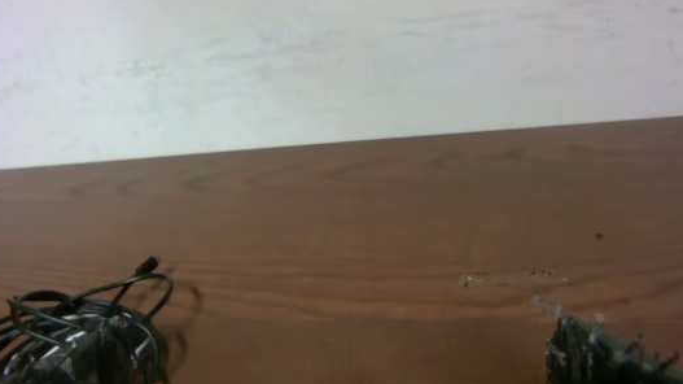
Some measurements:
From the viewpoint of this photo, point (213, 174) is 0.580 m away.
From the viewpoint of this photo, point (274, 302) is 0.345 m away.
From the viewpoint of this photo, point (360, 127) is 0.588 m away.
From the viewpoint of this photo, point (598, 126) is 0.539 m away.
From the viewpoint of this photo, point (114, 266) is 0.423 m away.
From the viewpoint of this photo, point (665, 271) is 0.317 m away.
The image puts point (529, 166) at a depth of 0.476 m.
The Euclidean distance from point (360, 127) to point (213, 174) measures 0.215 m.
